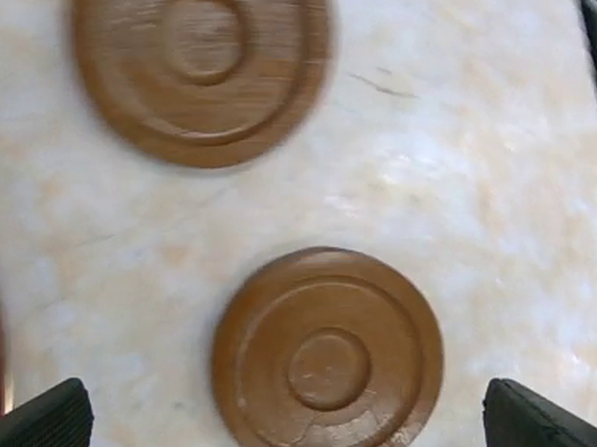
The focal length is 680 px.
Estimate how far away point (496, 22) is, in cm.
30.1
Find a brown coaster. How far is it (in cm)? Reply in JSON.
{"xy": [199, 3], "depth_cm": 27.9}
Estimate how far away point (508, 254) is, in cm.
32.4
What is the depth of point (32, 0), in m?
0.277
